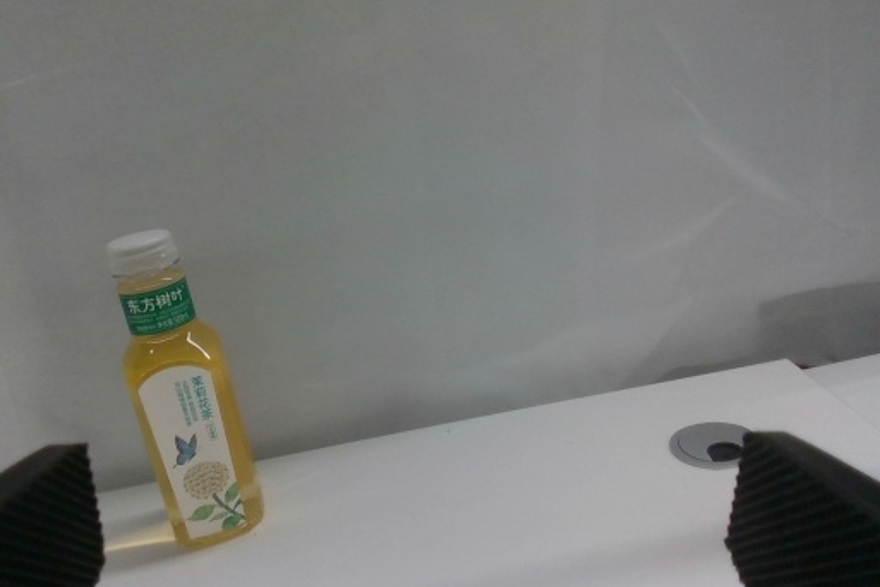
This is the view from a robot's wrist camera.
Input: Which vertical line of a 3x3 composition grid lies farther from the round grey grommet near <705, 443>: left or right?
Output: left
Input: Is it untrue that the round grey grommet near <705, 443> is not right of the bottle near <175, 364>?
Output: yes
